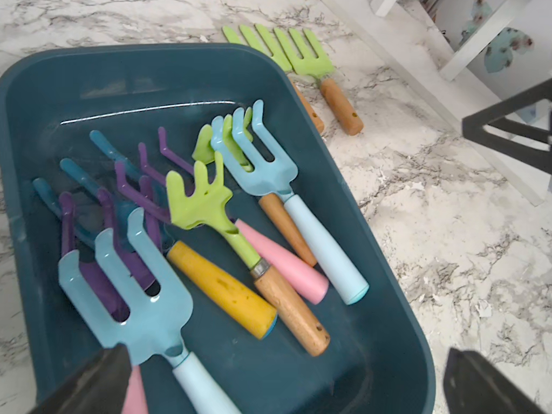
To come in line with the stationary gripper, must the pink handle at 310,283 move to the left?
Answer: Yes
The pink handle is the goal: which vertical direction on screen gets the dark teal storage box at 339,409 there?
Answer: Up
Which lateral side of the fingertips, as seen in the photo, is the dark teal storage box at 339,409 on?
Answer: Right
